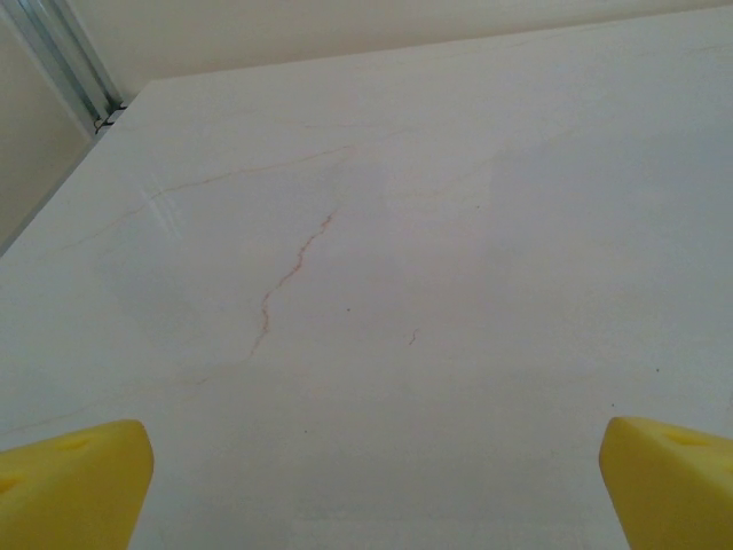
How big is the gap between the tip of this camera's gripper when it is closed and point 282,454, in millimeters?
84

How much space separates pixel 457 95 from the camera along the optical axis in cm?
32.6

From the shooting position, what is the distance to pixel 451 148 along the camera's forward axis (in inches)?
11.08

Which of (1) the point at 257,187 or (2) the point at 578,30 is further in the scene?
(2) the point at 578,30

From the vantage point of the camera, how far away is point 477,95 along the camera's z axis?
1.053 feet

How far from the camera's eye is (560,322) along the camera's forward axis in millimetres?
184

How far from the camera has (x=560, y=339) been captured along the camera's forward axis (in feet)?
0.587

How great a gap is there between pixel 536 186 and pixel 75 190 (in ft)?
1.019

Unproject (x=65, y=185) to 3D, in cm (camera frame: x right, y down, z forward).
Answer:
(-22.2, -6.6, 32.8)

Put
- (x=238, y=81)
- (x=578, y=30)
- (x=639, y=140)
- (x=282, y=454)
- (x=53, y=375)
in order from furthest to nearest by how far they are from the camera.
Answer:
(x=238, y=81) → (x=578, y=30) → (x=639, y=140) → (x=53, y=375) → (x=282, y=454)

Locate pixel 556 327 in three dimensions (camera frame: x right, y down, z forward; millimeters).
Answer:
(77, 22, 183)

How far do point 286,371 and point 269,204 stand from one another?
0.119m

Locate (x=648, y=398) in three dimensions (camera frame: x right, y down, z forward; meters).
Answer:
(0.100, 0.044, 0.158)

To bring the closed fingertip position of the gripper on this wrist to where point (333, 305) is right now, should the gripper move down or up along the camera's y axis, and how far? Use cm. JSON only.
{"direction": "up", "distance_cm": 2.0}

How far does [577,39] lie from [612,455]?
0.370 m

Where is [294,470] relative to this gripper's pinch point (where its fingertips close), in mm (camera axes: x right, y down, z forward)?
(-27, 35, 67)

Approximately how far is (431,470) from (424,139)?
20.9 centimetres

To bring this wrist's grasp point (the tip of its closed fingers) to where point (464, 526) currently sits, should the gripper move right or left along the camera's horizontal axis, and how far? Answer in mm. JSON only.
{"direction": "right", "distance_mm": 29}

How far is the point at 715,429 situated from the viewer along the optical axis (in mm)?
147

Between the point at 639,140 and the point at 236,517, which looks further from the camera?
the point at 639,140

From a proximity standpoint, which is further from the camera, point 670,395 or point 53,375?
point 53,375

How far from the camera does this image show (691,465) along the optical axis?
0.226ft

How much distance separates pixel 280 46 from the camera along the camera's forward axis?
429 millimetres

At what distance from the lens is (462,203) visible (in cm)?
24.4

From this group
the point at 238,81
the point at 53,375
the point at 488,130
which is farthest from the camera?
the point at 238,81

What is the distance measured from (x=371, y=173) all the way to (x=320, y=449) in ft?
0.555

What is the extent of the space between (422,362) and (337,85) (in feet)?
0.890
